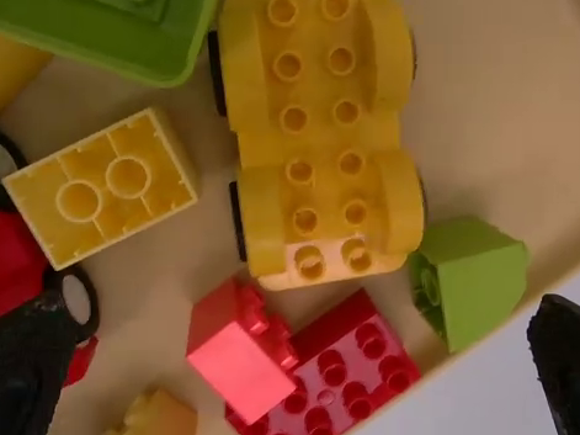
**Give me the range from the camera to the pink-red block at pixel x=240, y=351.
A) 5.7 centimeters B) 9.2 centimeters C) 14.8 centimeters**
C

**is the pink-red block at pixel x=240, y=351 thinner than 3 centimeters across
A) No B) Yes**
A

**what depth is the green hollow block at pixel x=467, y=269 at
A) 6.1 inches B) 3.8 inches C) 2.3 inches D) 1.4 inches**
A

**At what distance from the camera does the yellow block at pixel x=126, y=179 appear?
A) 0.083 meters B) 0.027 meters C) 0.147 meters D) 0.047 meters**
C

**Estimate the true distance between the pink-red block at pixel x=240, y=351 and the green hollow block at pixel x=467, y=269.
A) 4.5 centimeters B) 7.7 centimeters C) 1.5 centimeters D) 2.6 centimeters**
B

